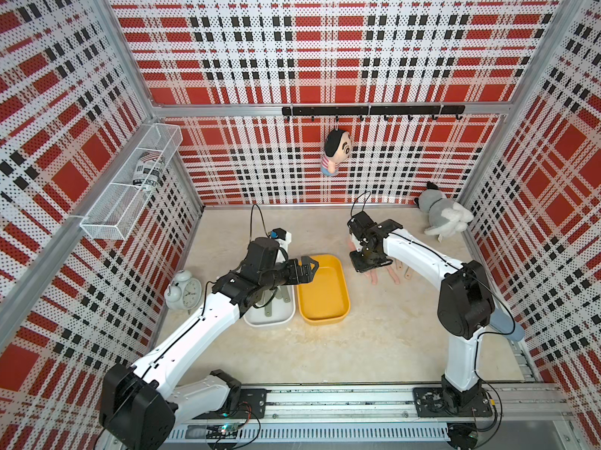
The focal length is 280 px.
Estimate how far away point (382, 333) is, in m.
0.880
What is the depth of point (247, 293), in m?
0.542
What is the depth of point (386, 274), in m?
1.011
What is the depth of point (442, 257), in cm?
56.2
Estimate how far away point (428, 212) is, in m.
1.133
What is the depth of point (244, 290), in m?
0.544
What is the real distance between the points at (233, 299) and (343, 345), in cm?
46.3
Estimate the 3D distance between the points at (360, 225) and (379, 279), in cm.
33.4
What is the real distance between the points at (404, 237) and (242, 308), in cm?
38.5
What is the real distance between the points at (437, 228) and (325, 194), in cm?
50.2
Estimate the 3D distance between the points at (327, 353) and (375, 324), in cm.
18.3
